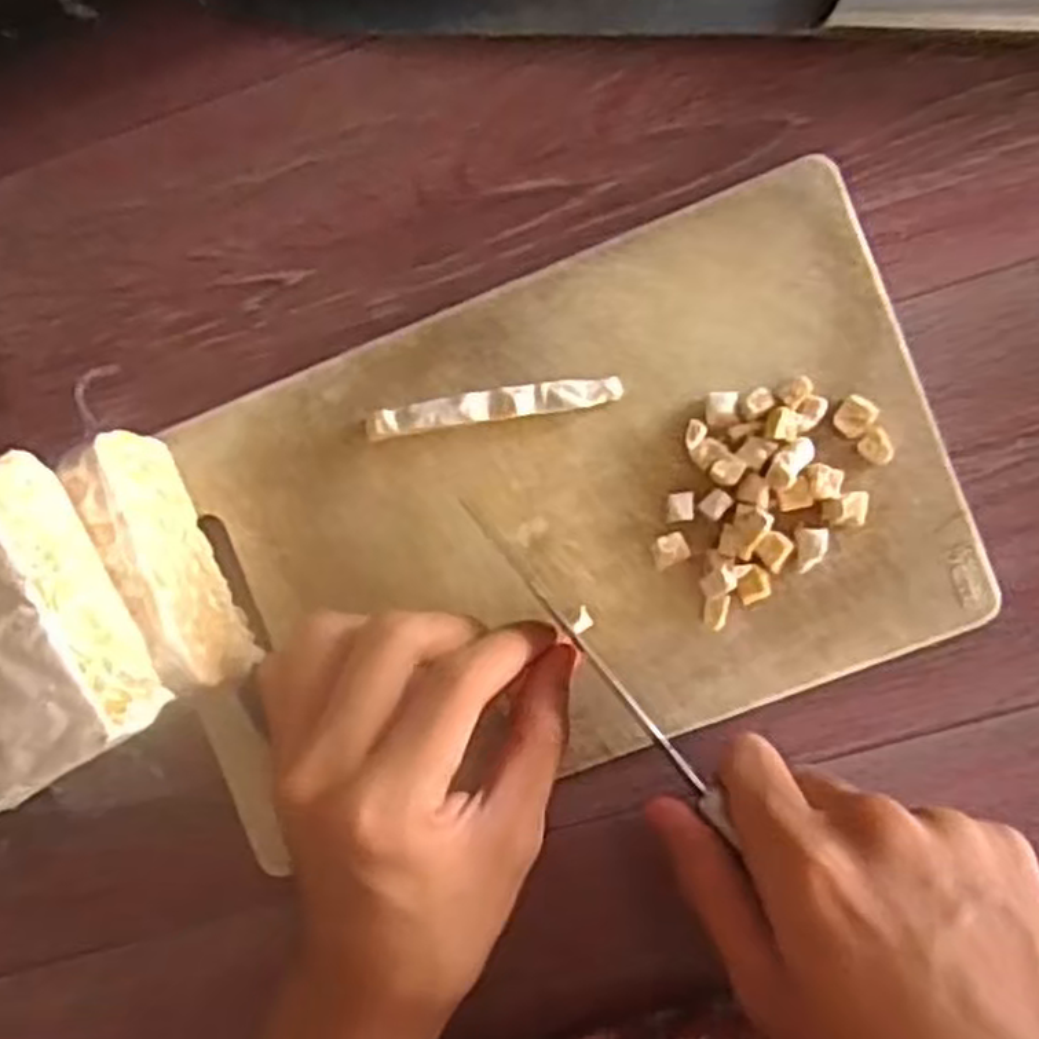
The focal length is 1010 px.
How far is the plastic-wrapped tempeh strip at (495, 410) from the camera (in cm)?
31.0
